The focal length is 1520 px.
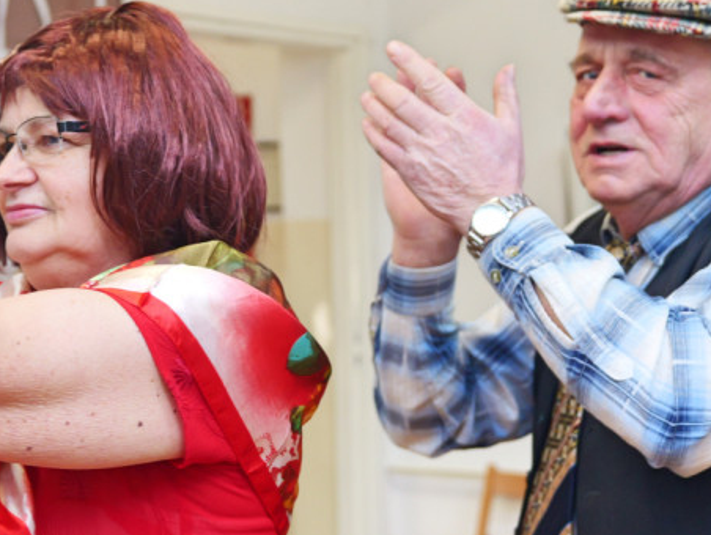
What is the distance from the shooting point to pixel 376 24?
18.5 feet

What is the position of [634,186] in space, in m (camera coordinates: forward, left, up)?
(1.88, -0.34, 0.10)

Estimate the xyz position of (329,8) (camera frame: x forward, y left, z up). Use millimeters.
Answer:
(5402, 93, 926)

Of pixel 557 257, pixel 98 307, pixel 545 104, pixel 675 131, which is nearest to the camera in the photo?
pixel 98 307

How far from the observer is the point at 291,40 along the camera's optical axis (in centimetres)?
520

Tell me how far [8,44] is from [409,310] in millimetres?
2452

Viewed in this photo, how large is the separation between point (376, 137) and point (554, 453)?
53cm

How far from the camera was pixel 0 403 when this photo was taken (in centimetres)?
115

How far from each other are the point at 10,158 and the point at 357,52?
4241 millimetres

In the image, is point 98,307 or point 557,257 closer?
point 98,307

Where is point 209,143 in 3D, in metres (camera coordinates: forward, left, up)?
(1.39, 0.13, 0.11)

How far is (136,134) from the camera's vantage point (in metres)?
1.34

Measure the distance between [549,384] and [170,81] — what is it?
0.82 m

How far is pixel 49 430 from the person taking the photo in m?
1.18

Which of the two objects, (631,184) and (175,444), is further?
(631,184)

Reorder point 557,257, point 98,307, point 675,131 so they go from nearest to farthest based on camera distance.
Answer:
point 98,307 → point 557,257 → point 675,131

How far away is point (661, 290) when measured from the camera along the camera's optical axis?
6.04 ft

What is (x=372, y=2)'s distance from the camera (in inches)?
220

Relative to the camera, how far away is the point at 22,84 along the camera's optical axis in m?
1.37

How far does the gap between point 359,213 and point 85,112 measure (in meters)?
4.20

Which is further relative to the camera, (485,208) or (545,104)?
(545,104)

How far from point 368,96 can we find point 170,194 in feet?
0.99

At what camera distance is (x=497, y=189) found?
1.58 m
